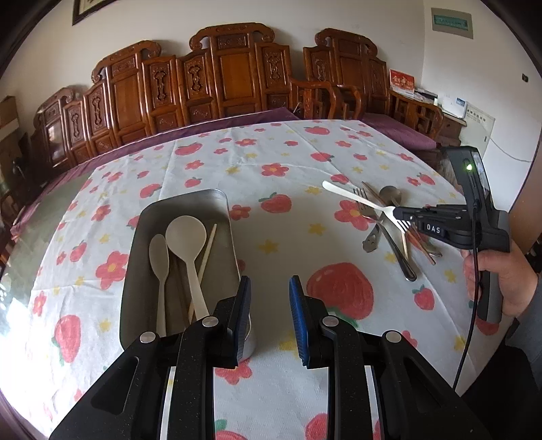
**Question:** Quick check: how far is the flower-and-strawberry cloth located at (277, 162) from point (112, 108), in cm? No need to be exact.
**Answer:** That's roughly 128 cm.

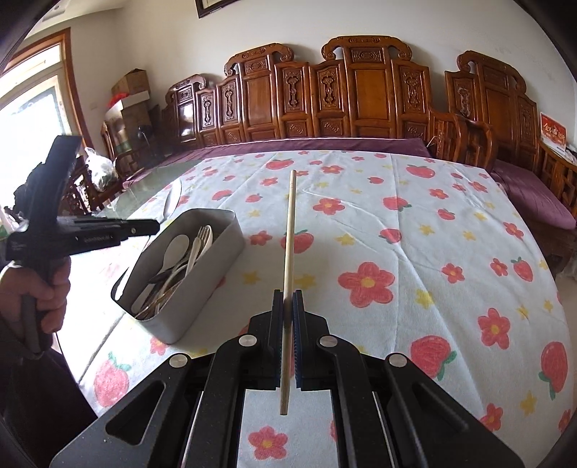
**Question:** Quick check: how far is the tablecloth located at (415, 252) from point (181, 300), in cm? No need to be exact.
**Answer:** That's roughly 31 cm.

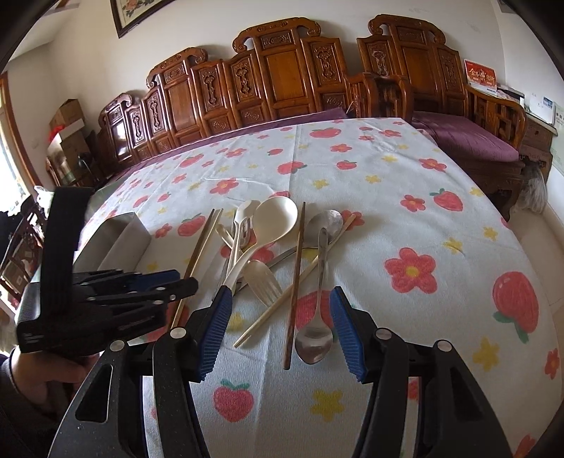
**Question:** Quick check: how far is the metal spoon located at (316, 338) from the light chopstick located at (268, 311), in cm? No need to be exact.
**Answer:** That's roughly 5 cm.

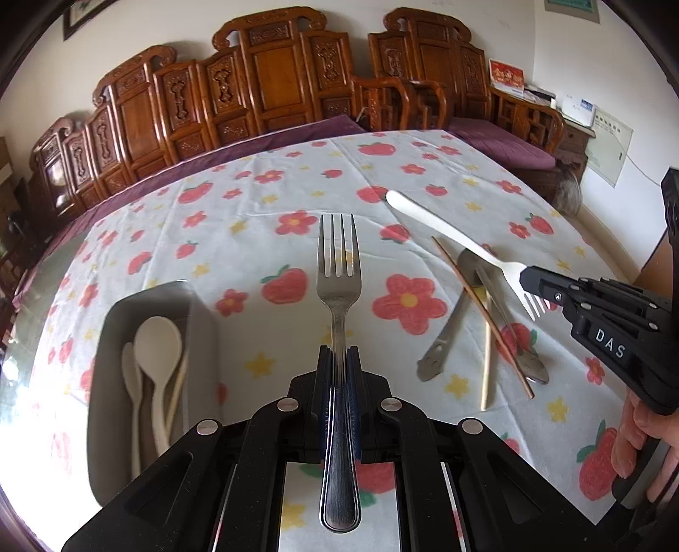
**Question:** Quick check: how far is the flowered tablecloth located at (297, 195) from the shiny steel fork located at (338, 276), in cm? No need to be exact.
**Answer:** That's roughly 27 cm.

